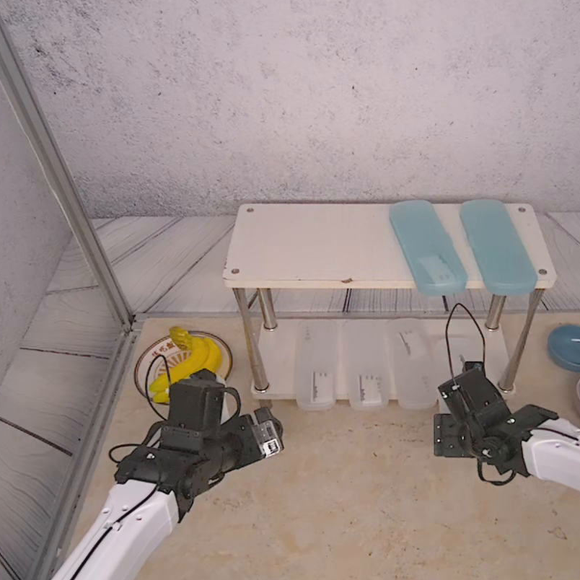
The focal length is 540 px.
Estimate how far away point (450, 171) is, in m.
1.02
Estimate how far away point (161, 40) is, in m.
0.84
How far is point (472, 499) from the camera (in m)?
0.95
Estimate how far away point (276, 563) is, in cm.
87.8
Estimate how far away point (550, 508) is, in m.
0.94
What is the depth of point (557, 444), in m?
0.60
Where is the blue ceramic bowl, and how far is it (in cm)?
(575, 347), 114.8 cm
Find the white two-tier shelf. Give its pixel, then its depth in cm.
(333, 312), 127.2 cm
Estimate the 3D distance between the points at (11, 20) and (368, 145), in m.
0.58
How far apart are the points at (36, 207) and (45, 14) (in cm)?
30.1
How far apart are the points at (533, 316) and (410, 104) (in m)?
0.41
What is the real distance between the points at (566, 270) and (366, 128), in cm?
54.7
